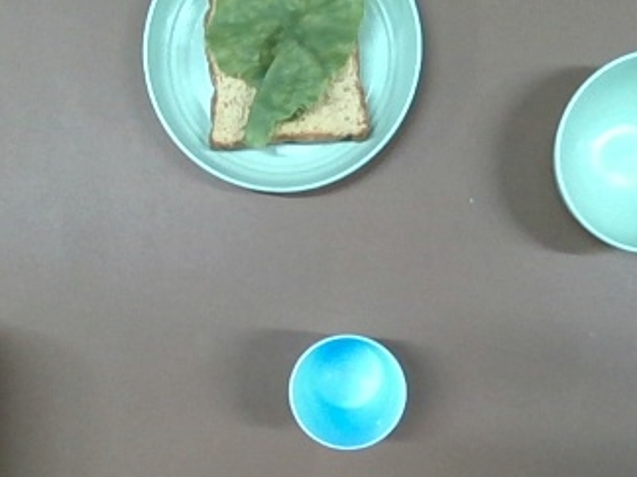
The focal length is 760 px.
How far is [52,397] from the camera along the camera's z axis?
582mm

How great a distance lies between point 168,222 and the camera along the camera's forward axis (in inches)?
22.96

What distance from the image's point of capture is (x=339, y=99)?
1.833 ft

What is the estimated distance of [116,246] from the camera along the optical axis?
584 mm

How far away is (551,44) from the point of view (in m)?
0.58

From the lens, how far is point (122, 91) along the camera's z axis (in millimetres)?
586

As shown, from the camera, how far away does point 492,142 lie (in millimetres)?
580

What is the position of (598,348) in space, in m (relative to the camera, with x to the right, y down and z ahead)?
(0.211, 0.084, 0.575)

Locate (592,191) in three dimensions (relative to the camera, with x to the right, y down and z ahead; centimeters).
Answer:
(19.9, -3.3, 56.9)

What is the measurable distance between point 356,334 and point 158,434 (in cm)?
17.4

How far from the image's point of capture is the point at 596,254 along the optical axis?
577mm

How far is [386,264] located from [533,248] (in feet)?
0.36

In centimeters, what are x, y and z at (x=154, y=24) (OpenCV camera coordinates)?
(-11.9, -15.3, 56.5)

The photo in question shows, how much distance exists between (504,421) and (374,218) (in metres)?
0.18

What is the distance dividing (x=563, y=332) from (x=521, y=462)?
0.10m

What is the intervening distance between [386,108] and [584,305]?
0.21m

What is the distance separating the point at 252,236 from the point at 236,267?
27 mm

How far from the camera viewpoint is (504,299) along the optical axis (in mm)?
578
